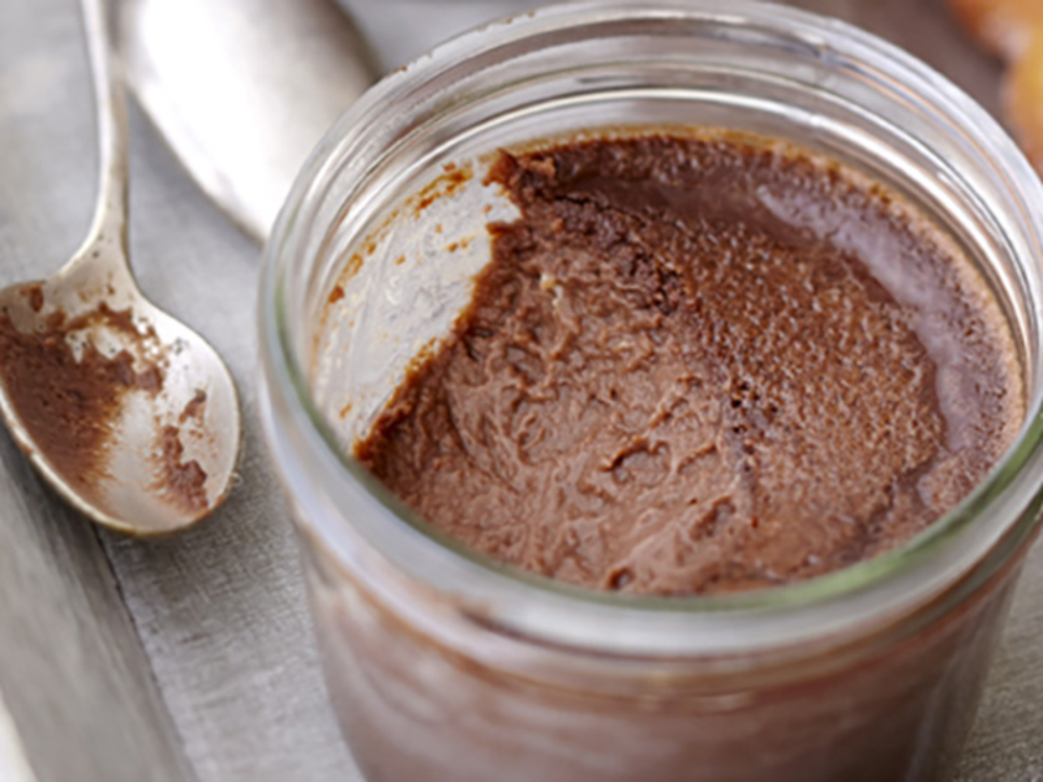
(1) Roughly how far is point (838, 283) from the chocolate dessert at (700, 372) in the actual scene in centimetres?
Solution: 2.0 cm
(2) How far off is point (393, 146) from whoever took this picture?
a. 22.8 cm
b. 35.9 cm
Solution: a. 22.8 cm
(3) How far is the chocolate dessert at (700, 372) from me, looking through this camera?
a. 22.5 cm
b. 11.3 cm
Solution: a. 22.5 cm
(4) Give the depth of point (960, 185) relative to the camera.
a. 35.1 cm
b. 81.2 cm
c. 53.3 cm
d. 23.0 cm
Solution: d. 23.0 cm
(5) How far away does point (838, 283) sit from the point where this was shot?
a. 2.5 cm
b. 5.3 cm
c. 11.1 cm
d. 23.4 cm
Solution: d. 23.4 cm
(6) What's the depth to point (767, 84)?
a. 24.3 cm
b. 36.6 cm
Solution: a. 24.3 cm
(7) What is the Euclidean distance between point (767, 84) and point (393, 146)?
a. 9.1 cm
b. 4.3 cm
c. 2.1 cm
Solution: b. 4.3 cm
